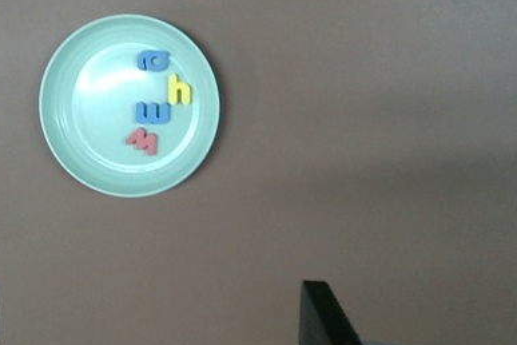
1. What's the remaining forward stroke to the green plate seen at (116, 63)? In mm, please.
431
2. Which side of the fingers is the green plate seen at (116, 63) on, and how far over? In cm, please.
left by 6.4
